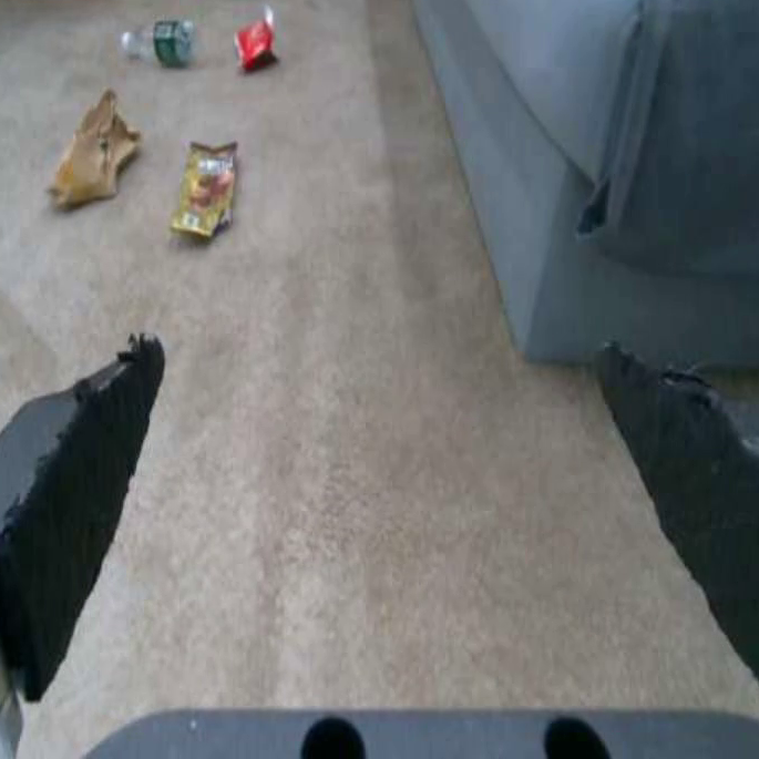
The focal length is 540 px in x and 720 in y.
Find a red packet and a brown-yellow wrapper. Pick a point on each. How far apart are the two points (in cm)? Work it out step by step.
Red packet: at (255, 41), depth ≈ 111.1 cm
Brown-yellow wrapper: at (206, 187), depth ≈ 79.2 cm
Difference in the image plane ≈ 30.6 cm
Depth difference = 111.1 − 79.2 = 31.9 cm
Total distance = √(difference in the image plane² + depth difference²) = √(30.6² + 31.9²) = 44.2 cm
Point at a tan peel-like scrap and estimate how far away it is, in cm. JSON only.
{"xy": [92, 163], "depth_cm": 78.3}
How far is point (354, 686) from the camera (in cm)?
37.4
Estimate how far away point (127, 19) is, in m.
1.339
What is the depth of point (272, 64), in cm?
113.9
